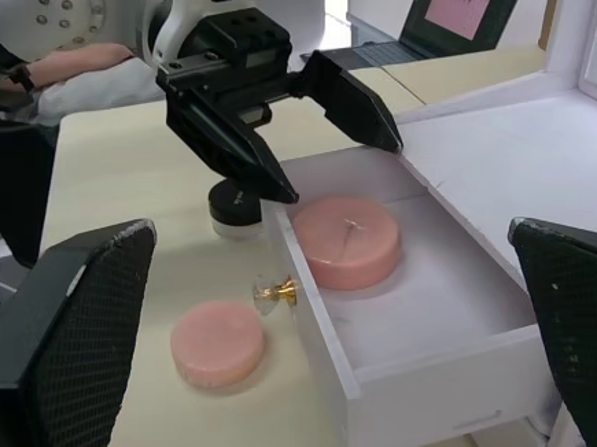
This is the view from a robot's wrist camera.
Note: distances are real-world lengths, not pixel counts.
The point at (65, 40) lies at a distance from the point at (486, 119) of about 233 mm.
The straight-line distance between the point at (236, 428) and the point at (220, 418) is 11 mm.
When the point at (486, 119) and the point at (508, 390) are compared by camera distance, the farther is the point at (486, 119).
